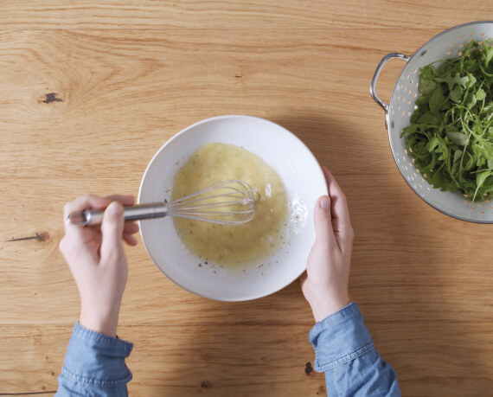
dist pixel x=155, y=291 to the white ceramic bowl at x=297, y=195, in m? 0.202 meters
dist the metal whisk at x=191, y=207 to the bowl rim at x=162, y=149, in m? 0.076 meters
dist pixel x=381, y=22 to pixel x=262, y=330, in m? 0.401 meters
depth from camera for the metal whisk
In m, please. 0.636 meters
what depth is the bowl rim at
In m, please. 0.606 meters
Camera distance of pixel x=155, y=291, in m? 0.650 meters
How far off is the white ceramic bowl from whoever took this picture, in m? 0.653 meters
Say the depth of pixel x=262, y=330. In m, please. 0.653 meters
